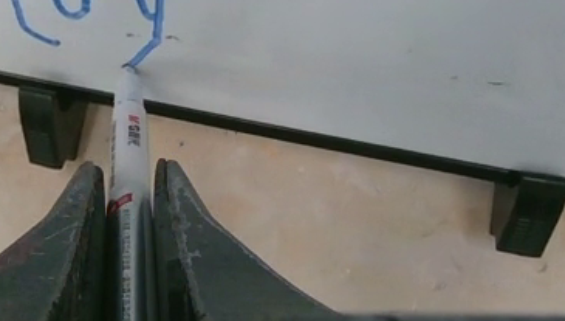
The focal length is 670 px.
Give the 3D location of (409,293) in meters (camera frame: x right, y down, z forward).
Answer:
(0.040, 0.043, 0.241)

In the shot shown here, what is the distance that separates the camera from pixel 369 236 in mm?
243

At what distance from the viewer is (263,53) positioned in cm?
20.7

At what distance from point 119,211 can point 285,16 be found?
0.315ft

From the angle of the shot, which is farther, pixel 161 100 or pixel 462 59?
pixel 161 100

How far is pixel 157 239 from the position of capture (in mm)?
106

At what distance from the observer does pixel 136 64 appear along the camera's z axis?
216 mm

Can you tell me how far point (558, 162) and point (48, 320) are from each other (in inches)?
7.29

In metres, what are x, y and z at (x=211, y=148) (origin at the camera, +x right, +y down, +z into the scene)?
(-0.027, -0.005, 0.245)

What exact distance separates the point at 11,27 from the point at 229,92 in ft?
0.25

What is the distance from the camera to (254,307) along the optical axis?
0.08 metres

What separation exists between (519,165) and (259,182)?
0.272 feet

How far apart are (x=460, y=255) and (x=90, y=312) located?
0.576 feet

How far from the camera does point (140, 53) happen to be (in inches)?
8.39

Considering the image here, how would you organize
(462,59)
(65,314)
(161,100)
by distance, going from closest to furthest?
(65,314) → (462,59) → (161,100)

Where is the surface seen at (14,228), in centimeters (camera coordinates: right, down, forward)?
(-9.9, 2.6, 23.8)

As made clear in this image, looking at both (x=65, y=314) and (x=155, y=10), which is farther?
(x=155, y=10)

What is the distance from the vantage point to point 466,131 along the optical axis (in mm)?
215

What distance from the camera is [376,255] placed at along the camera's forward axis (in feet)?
0.79

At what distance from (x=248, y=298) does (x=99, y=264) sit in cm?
3.6

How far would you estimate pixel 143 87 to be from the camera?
0.22 metres

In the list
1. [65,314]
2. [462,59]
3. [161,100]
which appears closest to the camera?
[65,314]

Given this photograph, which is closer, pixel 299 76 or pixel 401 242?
pixel 299 76
